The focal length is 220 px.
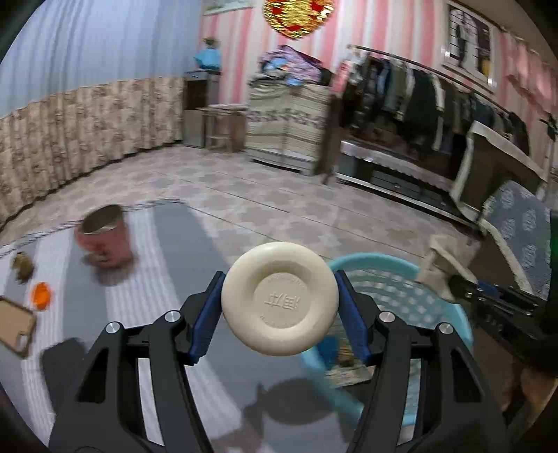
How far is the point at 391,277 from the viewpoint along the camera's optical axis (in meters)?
0.297

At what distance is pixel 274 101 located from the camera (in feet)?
5.725

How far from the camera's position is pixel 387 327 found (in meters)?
0.064

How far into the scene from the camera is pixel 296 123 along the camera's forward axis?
5.830 feet

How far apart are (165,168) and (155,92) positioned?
3.716 feet

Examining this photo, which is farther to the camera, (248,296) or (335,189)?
(335,189)

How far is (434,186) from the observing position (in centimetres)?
159.6

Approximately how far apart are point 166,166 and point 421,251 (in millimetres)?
2284

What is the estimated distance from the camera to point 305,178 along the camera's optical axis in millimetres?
1933

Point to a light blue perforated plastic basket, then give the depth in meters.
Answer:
(390, 279), 0.298 meters

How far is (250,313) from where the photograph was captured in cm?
8.8

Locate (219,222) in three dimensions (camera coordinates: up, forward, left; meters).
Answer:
(-0.006, 1.190, 0.335)

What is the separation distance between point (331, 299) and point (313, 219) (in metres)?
1.271

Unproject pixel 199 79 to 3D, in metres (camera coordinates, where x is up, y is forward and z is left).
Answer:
(1.724, 2.074, 0.965)

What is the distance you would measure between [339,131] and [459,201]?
1.309 meters

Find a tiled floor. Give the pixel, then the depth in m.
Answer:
[265,187], 1.663 m

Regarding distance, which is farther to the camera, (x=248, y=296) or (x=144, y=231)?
(x=144, y=231)

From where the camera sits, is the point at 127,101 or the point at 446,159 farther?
the point at 127,101

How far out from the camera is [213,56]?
201.0cm

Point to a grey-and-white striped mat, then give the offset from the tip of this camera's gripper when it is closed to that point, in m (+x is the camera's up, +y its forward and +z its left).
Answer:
(164, 251), offset (-0.007, 0.146, 0.164)
